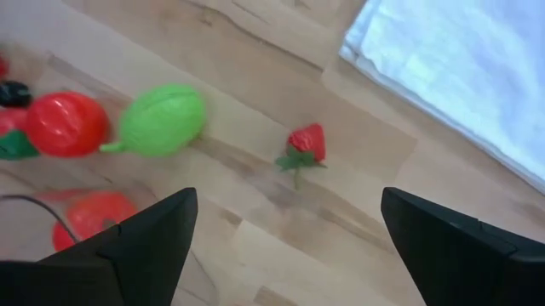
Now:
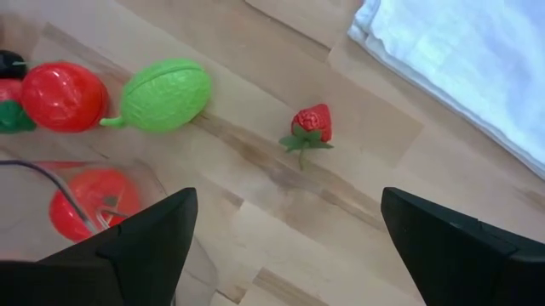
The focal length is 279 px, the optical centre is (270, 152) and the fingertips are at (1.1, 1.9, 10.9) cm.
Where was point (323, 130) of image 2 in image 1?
[316, 150]
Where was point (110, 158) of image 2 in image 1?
[111, 181]
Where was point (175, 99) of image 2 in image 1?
[172, 123]
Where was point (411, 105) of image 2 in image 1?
[405, 122]
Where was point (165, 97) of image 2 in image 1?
[162, 122]
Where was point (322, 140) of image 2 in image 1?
[315, 160]
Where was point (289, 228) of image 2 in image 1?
[287, 246]
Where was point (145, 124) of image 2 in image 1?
[143, 148]
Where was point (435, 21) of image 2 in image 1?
[423, 40]
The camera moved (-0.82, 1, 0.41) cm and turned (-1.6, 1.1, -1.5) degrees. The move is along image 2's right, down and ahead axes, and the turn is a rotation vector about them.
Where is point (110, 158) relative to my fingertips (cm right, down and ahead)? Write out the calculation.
Same point in image 1: (111, 181)
Lens distortion: small
Corrected for the turn = (111, 181) rotated by (1.6, -1.1, 1.5) degrees = (104, 169)
Disparity in y = 169 - 158 = 11 px
Pixels from centre = 169 - 152 = 17 px
Depth = (focal length · move down - pixels from centre · move ahead) / disparity = (279 · 1 - 17 · 0.41) / 11 = (279 - 6.97) / 11 = 272.03 / 11 = 24.7 cm
Right of the camera ≈ -14.4 cm
Down from the camera ≈ 0.5 cm
From the fingertips = (right, down, depth) - fingertips = (-14.4, 0.5, 24.7) - (1.1, 1.9, 10.9) = (-15.5, -1.4, 13.8) cm
Between the fingers? no
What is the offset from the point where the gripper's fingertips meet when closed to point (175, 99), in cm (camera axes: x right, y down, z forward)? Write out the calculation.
Same point in image 1: (172, 123)
Lens distortion: small, but the point shifts too little to triangulate reliably
Depth by eye ≈ 19.4 cm
Right of the camera = (x - centre x) · depth / focal length = (175 - 270) · 19.4 / 279 = -6.6 cm
Down from the camera = (y - centre y) · depth / focal length = (99 - 152) · 19.4 / 279 = -3.7 cm
From the fingertips = (right, down, depth) - fingertips = (-6.6, -3.7, 19.4) - (1.1, 1.9, 10.9) = (-7.7, -5.6, 8.5) cm
Between the fingers? no
